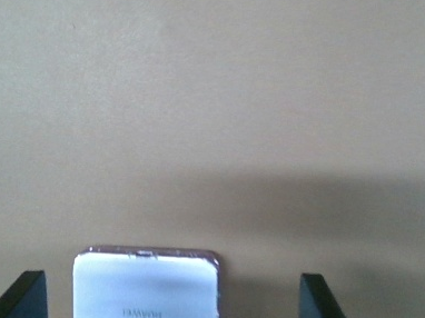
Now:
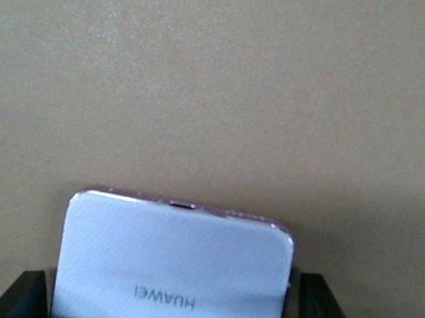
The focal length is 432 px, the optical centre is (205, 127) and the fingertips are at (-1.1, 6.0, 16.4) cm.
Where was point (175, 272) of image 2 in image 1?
[146, 297]
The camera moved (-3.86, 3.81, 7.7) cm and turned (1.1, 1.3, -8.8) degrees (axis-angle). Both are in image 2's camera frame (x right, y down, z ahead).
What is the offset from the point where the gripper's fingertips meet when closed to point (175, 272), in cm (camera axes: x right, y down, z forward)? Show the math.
In image 1: (146, 297)
Lens distortion: small
With the camera's turn undone = (146, 297) rotated by (-1.1, -1.3, 8.8) degrees = (109, 295)
Parallax in x = 109 - 175 = -66 px
Pixels from centre = 109 - 205 = -96 px
Depth = (focal length * move right - pixels from centre * move ahead) / parallax = (432 * (-3.86) - (-96) * 7.7) / (-66) = (-1667.52 - (-739.2)) / (-66) = -928.32 / (-66) = 14.1 cm
Right of the camera = (x - centre x) * depth / focal length = (175 - 205) * 14.1 / 432 = -1.0 cm
Down from the camera = (y - centre y) * depth / focal length = (272 - 127) * 14.1 / 432 = 4.7 cm
From the fingertips = (right, down, depth) - fingertips = (-1.0, 4.7, 14.1) - (-1.1, 6.0, 16.4) = (0.1, -1.3, -2.3) cm
Between the fingers? maybe
